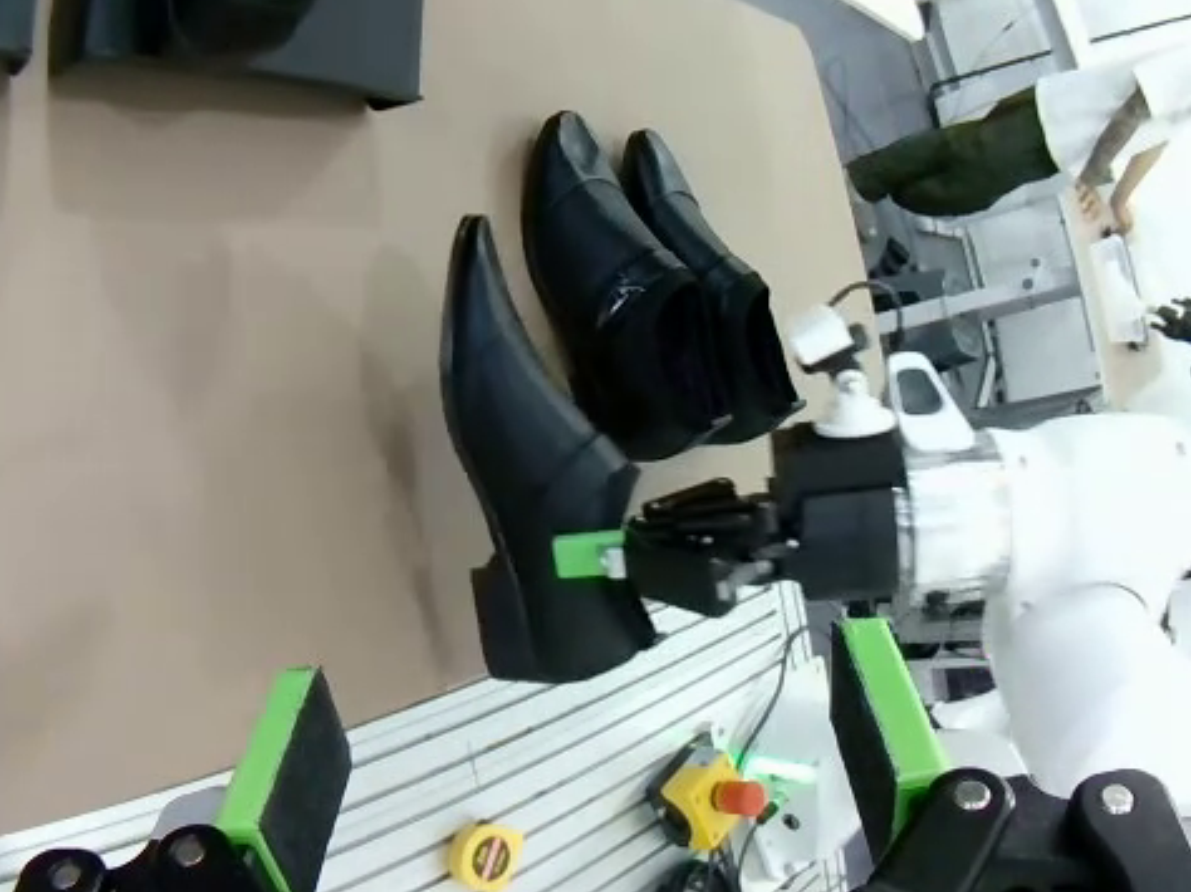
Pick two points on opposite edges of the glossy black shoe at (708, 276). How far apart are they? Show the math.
Real size ≈ 25.9 cm
Edge pixels: (662, 140), (761, 432)
Size in the image = √((761 − 662)² + (432 − 140)²) = 308 px
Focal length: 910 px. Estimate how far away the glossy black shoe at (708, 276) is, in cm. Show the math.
Depth = focal length × real size / size in the image = 910 × 25.9 / 308 = 76.5 cm
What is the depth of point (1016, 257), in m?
3.491
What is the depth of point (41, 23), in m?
0.420
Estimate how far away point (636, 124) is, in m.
0.785
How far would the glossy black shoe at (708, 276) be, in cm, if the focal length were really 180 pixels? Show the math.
Depth = focal length × real size / size in the image = 180 × 25.9 / 308 = 15.1 cm
